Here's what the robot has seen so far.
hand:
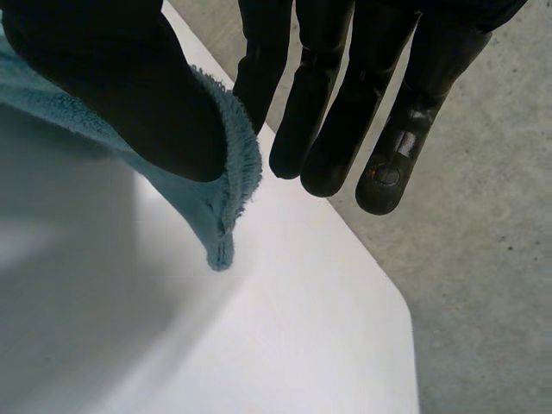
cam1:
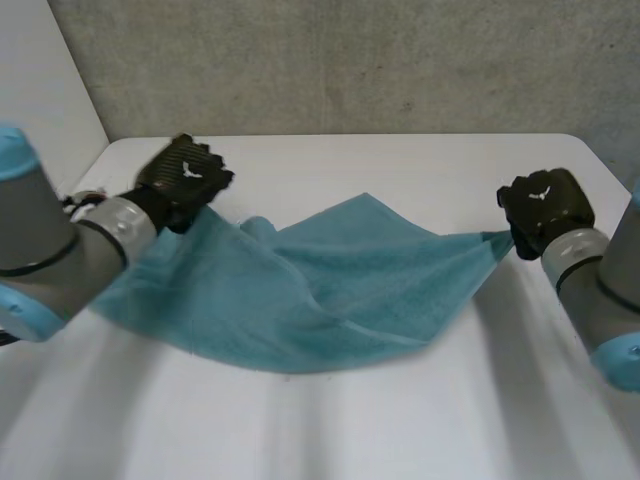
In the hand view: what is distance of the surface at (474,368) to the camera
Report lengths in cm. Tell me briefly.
The depth is 67.5 cm.
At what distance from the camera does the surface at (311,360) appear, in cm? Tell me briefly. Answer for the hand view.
The depth is 32.2 cm.
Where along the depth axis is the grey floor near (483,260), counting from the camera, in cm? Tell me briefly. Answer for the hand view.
Close to 61.4 cm.
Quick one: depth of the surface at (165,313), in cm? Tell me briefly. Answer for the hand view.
I'd say 23.7 cm.
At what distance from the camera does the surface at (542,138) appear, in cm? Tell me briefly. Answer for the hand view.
Its depth is about 53.5 cm.
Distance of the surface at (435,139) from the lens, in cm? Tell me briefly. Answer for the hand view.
Around 58.4 cm.
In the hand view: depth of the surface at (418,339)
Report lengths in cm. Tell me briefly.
Around 69.7 cm.
